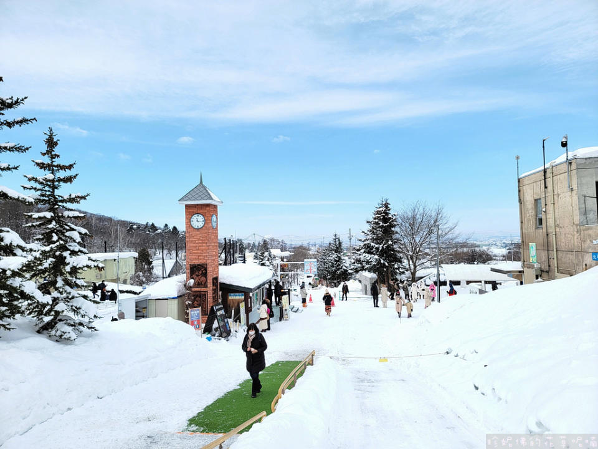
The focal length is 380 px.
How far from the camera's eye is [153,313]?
1750 centimetres

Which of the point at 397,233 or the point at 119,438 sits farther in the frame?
the point at 397,233

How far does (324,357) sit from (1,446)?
848 cm

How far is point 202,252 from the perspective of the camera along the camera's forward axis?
1898 cm

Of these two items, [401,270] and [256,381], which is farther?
[401,270]

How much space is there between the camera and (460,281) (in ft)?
115

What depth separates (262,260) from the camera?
75750 mm

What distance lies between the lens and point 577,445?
4.44m

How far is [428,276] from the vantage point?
41.0 metres

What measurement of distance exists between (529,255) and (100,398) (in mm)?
22777

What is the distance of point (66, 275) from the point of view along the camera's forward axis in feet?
30.8

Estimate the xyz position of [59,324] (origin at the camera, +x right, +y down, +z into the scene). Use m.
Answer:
(-5.34, 2.23, 8.48)

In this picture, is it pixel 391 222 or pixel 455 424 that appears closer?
pixel 455 424

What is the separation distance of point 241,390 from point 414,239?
34014mm

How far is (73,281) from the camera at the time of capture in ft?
29.7

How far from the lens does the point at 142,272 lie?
57.6 meters

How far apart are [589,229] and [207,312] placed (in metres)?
17.9

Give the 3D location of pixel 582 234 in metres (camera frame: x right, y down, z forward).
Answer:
(12.87, 0.47, 17.27)

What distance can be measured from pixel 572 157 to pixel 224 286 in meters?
17.8

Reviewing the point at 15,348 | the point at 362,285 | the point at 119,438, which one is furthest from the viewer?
the point at 362,285

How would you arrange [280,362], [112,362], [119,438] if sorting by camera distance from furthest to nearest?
1. [280,362]
2. [112,362]
3. [119,438]

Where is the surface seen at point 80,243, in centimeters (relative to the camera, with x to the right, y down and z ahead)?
(-545, 47, 950)

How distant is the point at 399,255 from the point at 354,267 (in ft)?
49.9
